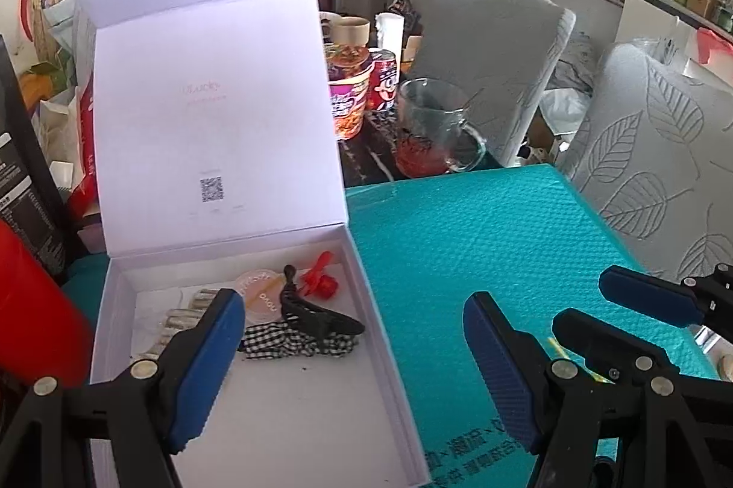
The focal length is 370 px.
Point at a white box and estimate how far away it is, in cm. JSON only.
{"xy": [209, 61], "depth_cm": 28.9}
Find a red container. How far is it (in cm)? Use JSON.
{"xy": [383, 81], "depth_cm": 54.5}
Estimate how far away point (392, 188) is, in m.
0.417
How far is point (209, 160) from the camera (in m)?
0.291
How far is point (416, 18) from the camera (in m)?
2.201
